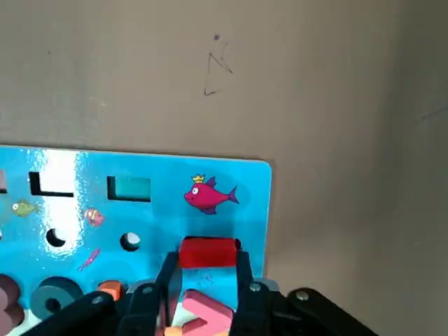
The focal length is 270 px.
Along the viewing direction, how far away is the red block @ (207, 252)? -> 0.15 m
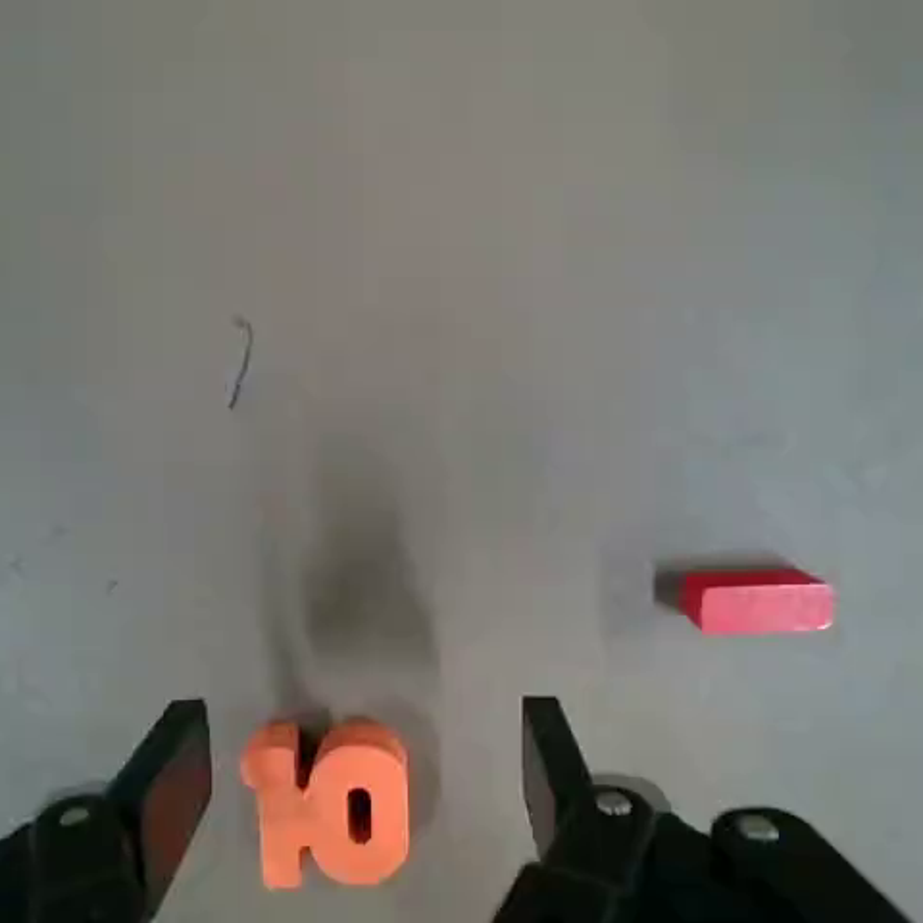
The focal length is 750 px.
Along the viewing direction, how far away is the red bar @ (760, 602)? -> 0.17 m
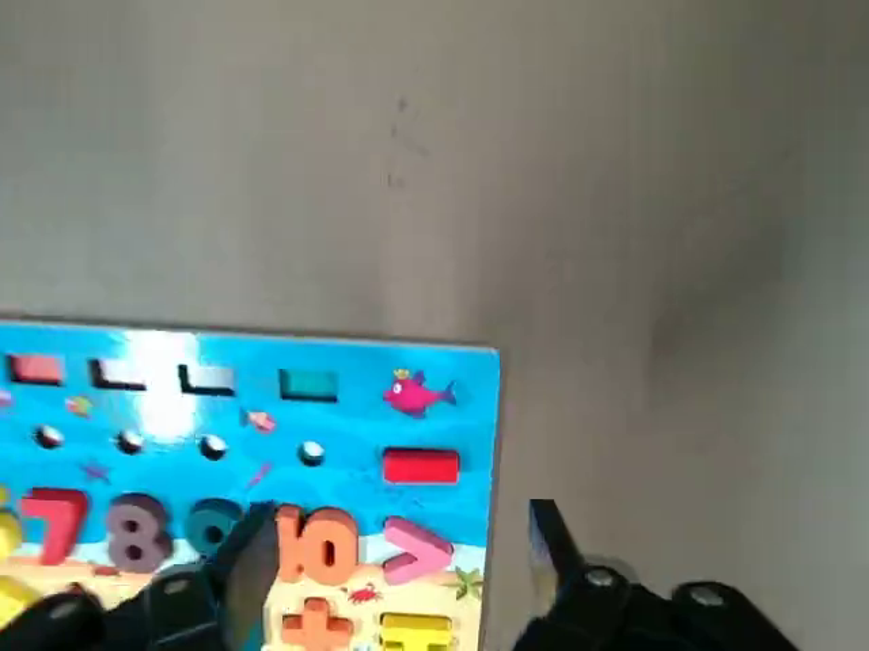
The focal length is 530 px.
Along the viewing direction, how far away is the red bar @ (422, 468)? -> 0.23 m
